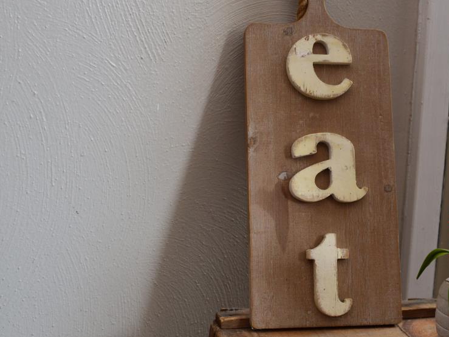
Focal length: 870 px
The camera is separated from the brown wooden board edge seen at (243, 313) by 1.31 meters.
The object referred to as the cream colored letter seen at (328, 277) is roughly 0.12 meters long.
The object referred to as the brown wooden board edge seen at (243, 313) is roughly 0.34 meters long.
